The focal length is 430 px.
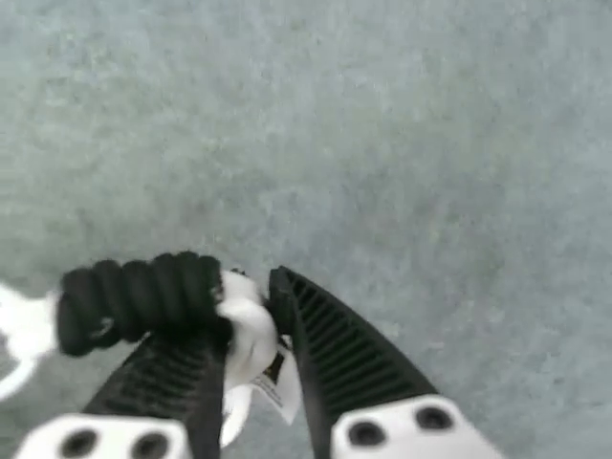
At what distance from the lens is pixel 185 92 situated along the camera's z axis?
0.242 m

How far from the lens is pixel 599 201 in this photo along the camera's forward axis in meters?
0.276

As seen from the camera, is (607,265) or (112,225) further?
(607,265)

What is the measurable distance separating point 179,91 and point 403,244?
15.4 centimetres

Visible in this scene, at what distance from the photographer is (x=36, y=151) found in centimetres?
22.8

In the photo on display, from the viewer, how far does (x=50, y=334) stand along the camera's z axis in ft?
0.336

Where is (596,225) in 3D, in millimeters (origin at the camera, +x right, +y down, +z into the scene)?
(186, 1, 275)

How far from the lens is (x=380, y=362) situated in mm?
92

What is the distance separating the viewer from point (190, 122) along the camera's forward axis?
24.2cm

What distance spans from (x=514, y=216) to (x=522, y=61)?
0.099m

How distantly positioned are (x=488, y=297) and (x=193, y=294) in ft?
0.685

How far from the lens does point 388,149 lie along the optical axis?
0.258 meters

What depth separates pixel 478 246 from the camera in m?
0.262

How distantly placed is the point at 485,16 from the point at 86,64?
0.239 m

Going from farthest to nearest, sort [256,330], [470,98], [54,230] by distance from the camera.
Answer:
[470,98] → [54,230] → [256,330]

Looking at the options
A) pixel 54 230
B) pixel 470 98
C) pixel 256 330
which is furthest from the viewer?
pixel 470 98

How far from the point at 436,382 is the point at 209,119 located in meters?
0.199

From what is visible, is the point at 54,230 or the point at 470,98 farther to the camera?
the point at 470,98

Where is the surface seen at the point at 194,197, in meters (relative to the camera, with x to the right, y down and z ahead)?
(-0.059, -0.015, 0.239)

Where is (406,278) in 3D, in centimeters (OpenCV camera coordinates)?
(6.2, 3.2, 25.4)

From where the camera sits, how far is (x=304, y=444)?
240 mm

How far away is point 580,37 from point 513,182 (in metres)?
0.111

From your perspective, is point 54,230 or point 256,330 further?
point 54,230
